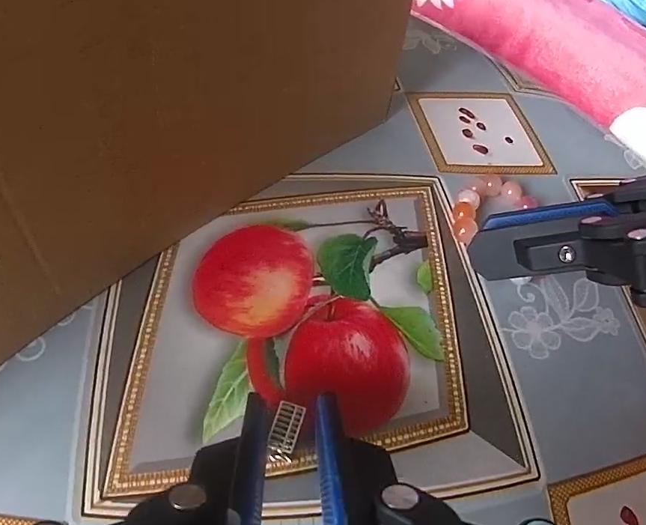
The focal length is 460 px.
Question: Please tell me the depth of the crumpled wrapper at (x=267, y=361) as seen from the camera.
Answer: This image doesn't seem to have a crumpled wrapper in it.

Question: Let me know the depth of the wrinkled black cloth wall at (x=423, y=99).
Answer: I don't see a wrinkled black cloth wall.

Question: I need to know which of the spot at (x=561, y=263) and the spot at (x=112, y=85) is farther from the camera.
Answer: the spot at (x=561, y=263)

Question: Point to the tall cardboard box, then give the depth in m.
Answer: (x=22, y=132), 0.087 m

